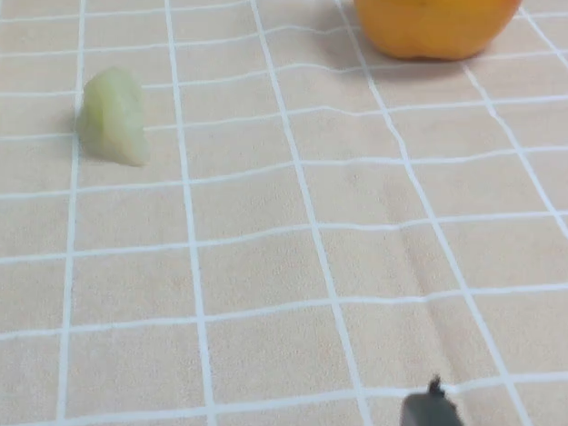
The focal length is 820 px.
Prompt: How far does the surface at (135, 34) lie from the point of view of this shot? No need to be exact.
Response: The surface at (135, 34) sits 45 cm from the camera.

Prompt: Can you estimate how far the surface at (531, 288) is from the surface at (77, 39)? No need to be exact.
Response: The distance from the surface at (77, 39) to the surface at (531, 288) is 27 cm.

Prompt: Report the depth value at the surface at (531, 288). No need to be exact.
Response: The camera sees the surface at (531, 288) at a depth of 31 cm.

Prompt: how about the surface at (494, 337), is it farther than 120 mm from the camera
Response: yes

